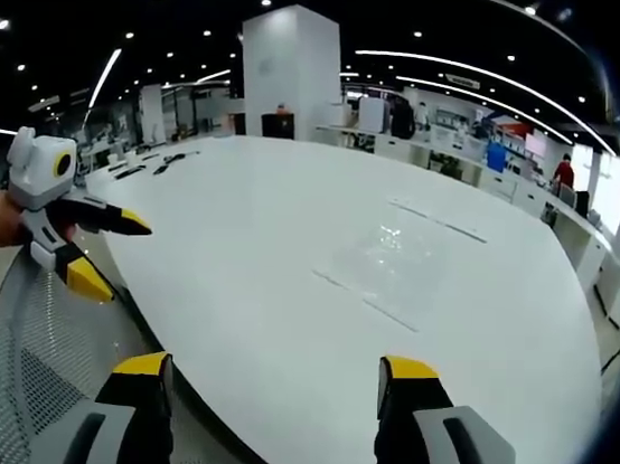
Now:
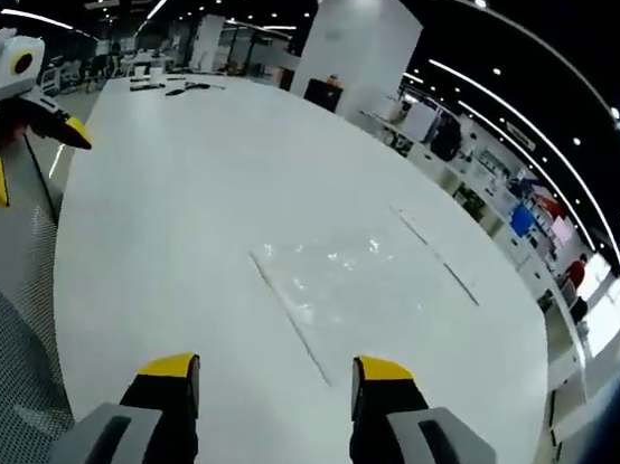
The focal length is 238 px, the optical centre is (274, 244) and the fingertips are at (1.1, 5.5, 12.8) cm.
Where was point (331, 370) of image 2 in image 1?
[413, 321]
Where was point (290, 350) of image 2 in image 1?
[378, 320]
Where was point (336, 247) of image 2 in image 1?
[367, 244]
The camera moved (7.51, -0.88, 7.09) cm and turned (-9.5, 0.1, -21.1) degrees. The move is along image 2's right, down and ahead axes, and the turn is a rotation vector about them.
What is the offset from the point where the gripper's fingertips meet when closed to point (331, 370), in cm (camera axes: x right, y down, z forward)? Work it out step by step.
In image 1: (413, 321)
Lens distortion: too large to triangulate
Estimated depth ≈ 19.1 cm
Right of the camera ≈ 5.3 cm
Down from the camera ≈ 11.6 cm
From the fingertips = (right, down, depth) - fingertips = (5.3, 11.6, 19.1) - (1.1, 5.5, 12.8) = (4.2, 6.1, 6.3) cm
Between the fingers? no
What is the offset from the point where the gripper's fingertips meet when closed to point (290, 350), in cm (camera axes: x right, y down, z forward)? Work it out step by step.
In image 1: (378, 320)
Lens distortion: too large to triangulate
Estimated depth ≈ 19.7 cm
Right of the camera ≈ 1.4 cm
Down from the camera ≈ 9.5 cm
From the fingertips = (right, down, depth) - fingertips = (1.4, 9.5, 19.7) - (1.1, 5.5, 12.8) = (0.3, 4.0, 6.9) cm
Between the fingers? no
